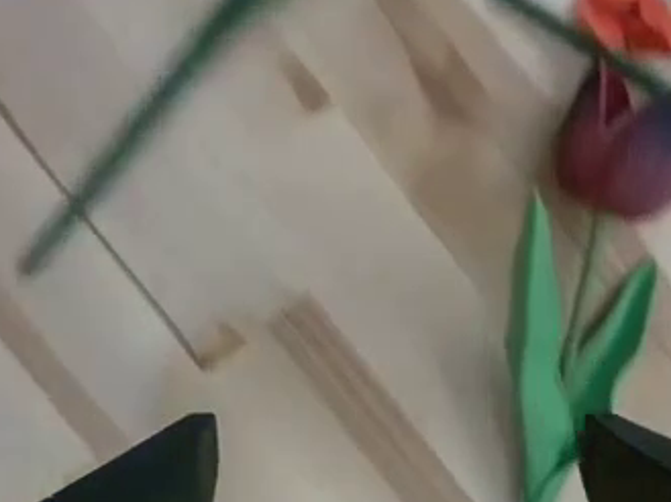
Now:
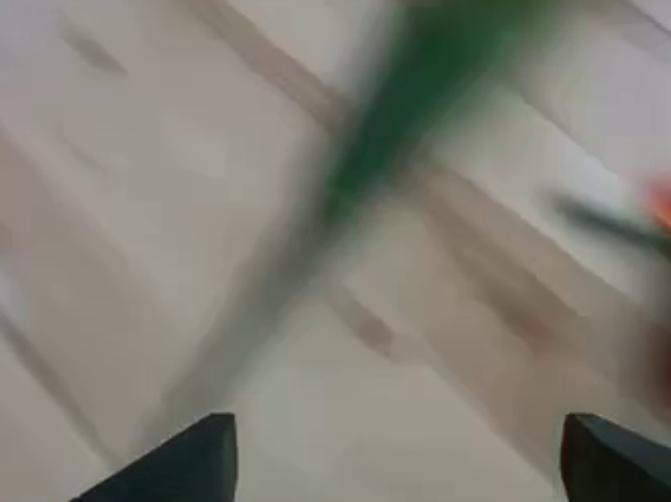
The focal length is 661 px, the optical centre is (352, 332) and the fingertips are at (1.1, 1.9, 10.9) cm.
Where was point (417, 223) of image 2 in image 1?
out of view
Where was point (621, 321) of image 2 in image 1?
[526, 104]
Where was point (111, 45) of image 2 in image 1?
out of view
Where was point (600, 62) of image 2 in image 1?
out of view
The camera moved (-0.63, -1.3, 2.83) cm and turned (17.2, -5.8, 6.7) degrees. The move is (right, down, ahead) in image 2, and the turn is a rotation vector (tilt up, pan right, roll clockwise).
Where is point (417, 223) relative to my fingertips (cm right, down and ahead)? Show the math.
In image 1: out of view, so can't triangulate
Depth by eye ~ 20.9 cm
Right of the camera = (x - centre x) * depth / focal length = (417 - 352) * 20.9 / 661 = 2.1 cm
Down from the camera = (y - centre y) * depth / focal length = (223 - 332) * 20.9 / 661 = -3.4 cm
Offset = (right, down, depth) - fingertips = (2.1, -3.4, 20.9) - (1.1, 1.9, 10.9) = (1.0, -5.3, 10.0) cm
Between the fingers? no
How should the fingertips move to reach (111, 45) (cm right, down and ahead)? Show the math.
In image 1: out of view, so can't triangulate
Depth by eye ~ 23.2 cm
Right of the camera = (x - centre x) * depth / focal length = (111 - 352) * 23.2 / 661 = -8.5 cm
Down from the camera = (y - centre y) * depth / focal length = (45 - 332) * 23.2 / 661 = -10.1 cm
Offset = (right, down, depth) - fingertips = (-8.5, -10.1, 23.2) - (1.1, 1.9, 10.9) = (-9.6, -12.0, 12.3) cm
Between the fingers? no
